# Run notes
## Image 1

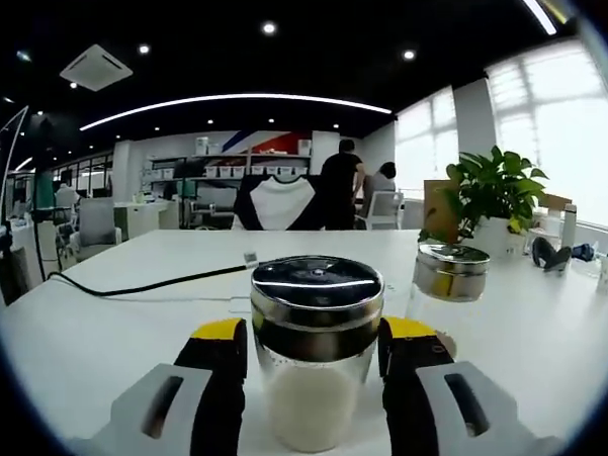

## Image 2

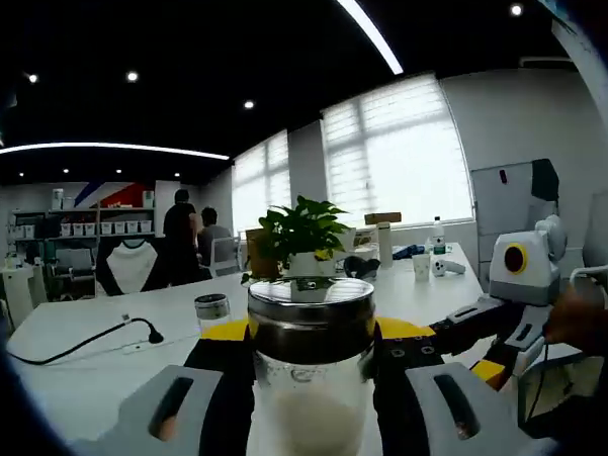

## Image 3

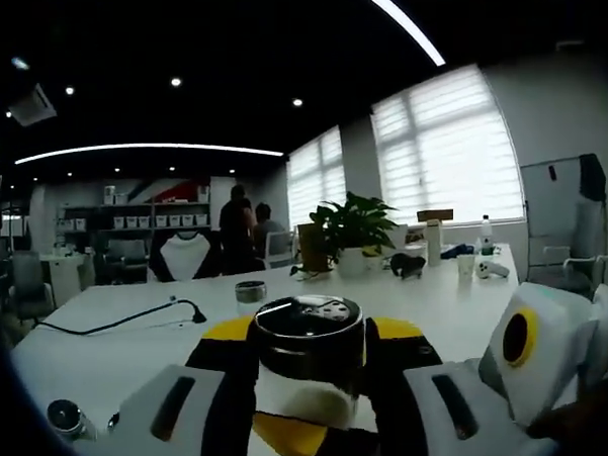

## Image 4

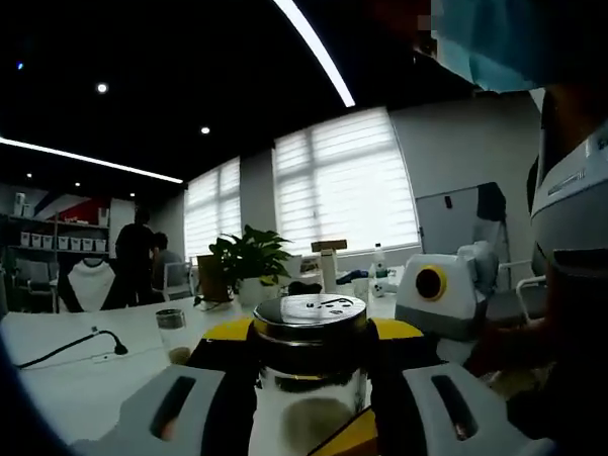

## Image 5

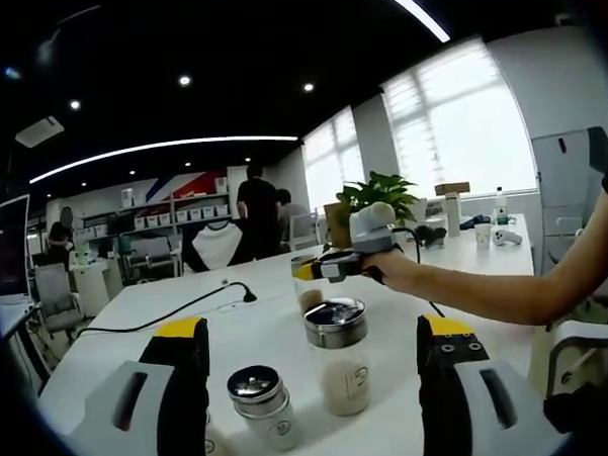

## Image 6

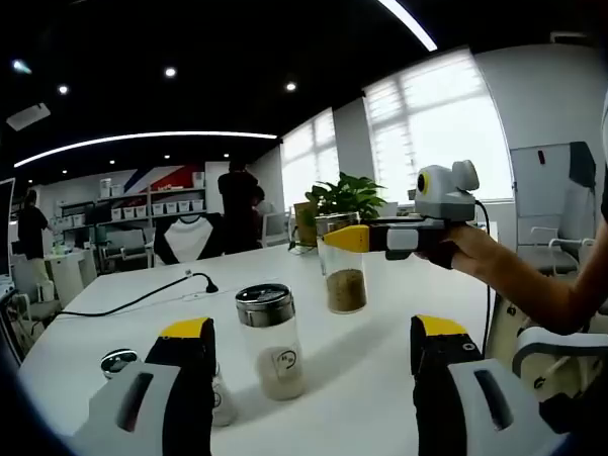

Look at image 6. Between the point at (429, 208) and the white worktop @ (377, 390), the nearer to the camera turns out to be the white worktop @ (377, 390).
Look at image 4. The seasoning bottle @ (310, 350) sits 75 millimetres from the camera.
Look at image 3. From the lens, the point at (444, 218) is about 1438 millimetres away.
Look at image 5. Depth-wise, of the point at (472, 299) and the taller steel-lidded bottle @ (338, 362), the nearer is the taller steel-lidded bottle @ (338, 362).
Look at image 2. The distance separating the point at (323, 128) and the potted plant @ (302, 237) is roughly 2369 millimetres.
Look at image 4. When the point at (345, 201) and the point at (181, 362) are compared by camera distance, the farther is the point at (345, 201).
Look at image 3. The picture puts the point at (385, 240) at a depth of 931 millimetres.
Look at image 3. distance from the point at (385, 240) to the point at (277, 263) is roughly 1815 millimetres
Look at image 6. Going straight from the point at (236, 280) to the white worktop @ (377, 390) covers 558 millimetres.
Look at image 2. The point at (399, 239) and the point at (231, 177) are 3578 millimetres apart.
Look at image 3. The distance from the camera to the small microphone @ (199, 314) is 441 millimetres.
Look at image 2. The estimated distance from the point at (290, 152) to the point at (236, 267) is 1871 millimetres.
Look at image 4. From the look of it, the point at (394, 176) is 2187 millimetres from the camera.
